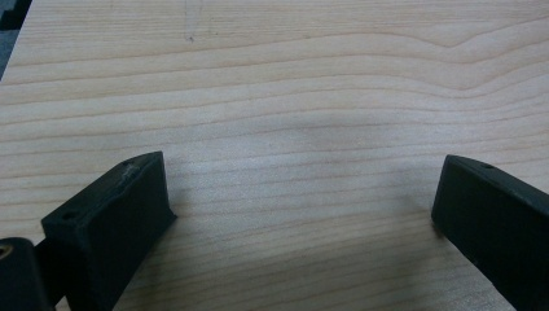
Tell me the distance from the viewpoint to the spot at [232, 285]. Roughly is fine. approximately 9 cm
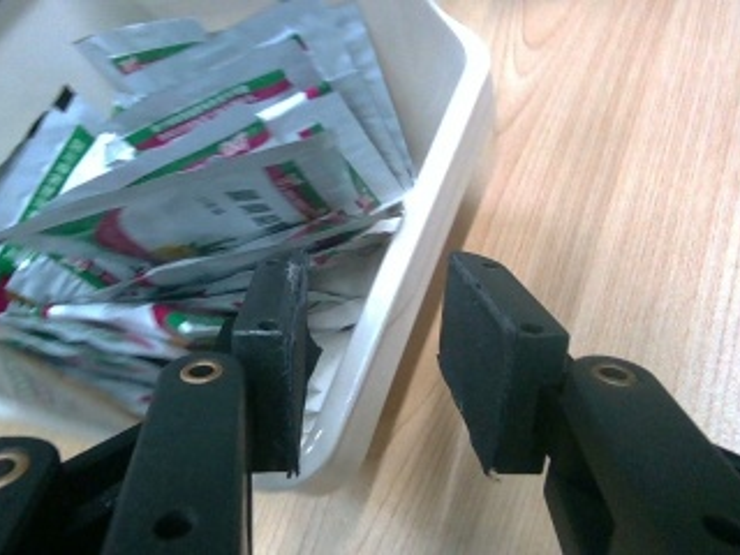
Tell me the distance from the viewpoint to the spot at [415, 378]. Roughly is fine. approximately 16 cm
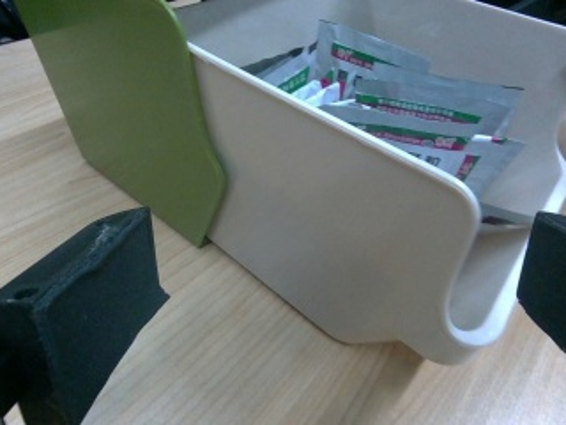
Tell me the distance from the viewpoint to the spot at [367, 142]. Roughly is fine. approximately 10 cm
